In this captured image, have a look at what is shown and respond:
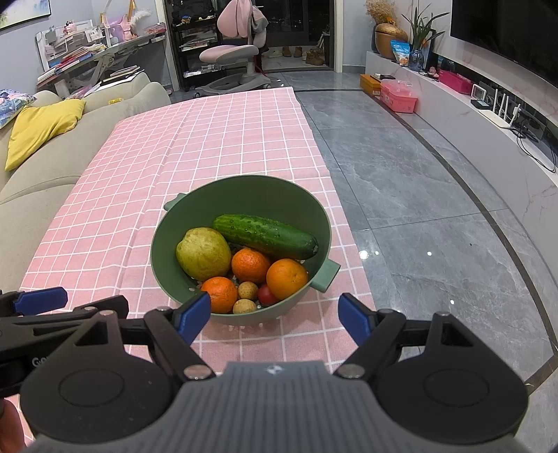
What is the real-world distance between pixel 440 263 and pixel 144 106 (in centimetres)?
146.4

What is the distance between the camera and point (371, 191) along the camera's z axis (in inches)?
41.17

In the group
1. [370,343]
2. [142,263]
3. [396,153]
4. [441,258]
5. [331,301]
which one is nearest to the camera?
[370,343]

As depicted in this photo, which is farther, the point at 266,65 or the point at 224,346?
the point at 266,65

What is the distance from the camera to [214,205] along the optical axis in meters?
0.34

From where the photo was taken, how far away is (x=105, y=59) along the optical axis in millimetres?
1146

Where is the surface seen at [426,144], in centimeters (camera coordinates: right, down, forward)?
(89.8, -53.8, 130.6)

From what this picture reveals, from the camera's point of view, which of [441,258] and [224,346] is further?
[441,258]

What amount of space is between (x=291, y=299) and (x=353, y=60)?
2978mm

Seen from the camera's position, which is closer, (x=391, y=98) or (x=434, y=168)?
(x=434, y=168)

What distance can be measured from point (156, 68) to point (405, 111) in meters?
2.33

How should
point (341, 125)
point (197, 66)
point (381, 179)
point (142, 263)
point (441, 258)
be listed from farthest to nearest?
point (197, 66) → point (341, 125) → point (381, 179) → point (441, 258) → point (142, 263)

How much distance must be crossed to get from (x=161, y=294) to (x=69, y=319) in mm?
230

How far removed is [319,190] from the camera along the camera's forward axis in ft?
1.43

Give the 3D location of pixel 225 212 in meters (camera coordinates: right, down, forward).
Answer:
(-0.069, -0.030, 0.353)

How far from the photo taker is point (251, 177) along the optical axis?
1.097ft

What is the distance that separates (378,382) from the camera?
0.05 m

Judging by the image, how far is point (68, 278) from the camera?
1.108ft

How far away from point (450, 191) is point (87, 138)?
156.0cm

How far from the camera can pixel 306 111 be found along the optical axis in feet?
5.37

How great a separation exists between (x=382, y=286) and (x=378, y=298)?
4.3cm

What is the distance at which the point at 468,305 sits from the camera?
26.12 inches

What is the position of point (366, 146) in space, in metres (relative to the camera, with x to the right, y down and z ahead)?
(0.486, -0.477, 1.296)
